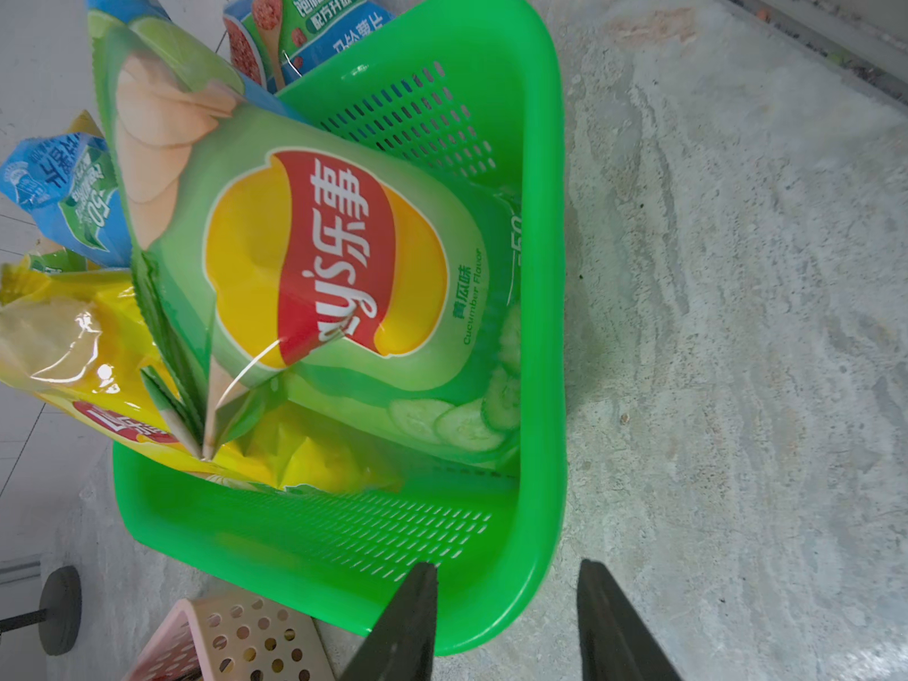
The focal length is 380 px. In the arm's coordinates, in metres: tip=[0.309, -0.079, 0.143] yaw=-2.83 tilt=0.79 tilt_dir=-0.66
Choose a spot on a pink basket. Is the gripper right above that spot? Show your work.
Pink basket: pixel (237, 637)
Going straight down, the gripper lands at: (566, 538)
Offset right in the picture ≈ -0.255 m
Offset up in the picture ≈ -0.101 m
Picture right, in the arm's axes = (cos(yaw), sin(yaw)) = (cos(-2.83), sin(-2.83)) = (-0.952, -0.307)
Picture up, in the arm's axes = (-sin(yaw), cos(yaw)) = (0.307, -0.952)
Move = offset right × picture right + offset up × picture up = -0.255 × (-0.952, -0.307) + (-0.101) × (0.307, -0.952) = (0.212, 0.174) m
New position = tip + move = (0.309, -0.079) + (0.212, 0.174) = (0.521, 0.095) m
Distance to move = √(0.212² + 0.174²) = 0.274 m
Lined up (within 0.02 m)? 0.274 ≥ 0.02, so no
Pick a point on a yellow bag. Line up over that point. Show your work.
Yellow bag: pixel (67, 346)
Going straight down, the gripper lands at: (566, 538)
Offset right in the picture ≈ -0.185 m
Offset up in the picture ≈ 0.064 m
Picture right, in the arm's axes = (cos(yaw), sin(yaw)) = (cos(-2.83), sin(-2.83)) = (-0.952, -0.307)
Picture up, in the arm's axes = (-sin(yaw), cos(yaw)) = (0.307, -0.952)
Move = offset right × picture right + offset up × picture up = -0.185 × (-0.952, -0.307) + 0.064 × (0.307, -0.952) = (0.196, -0.004) m
New position = tip + move = (0.309, -0.079) + (0.196, -0.004) = (0.505, -0.083) m
Distance to move = √(0.196² + (-0.004)²) = 0.196 m
Lined up to begin with (within 0.02 m)? 0.196 ≥ 0.02, so no
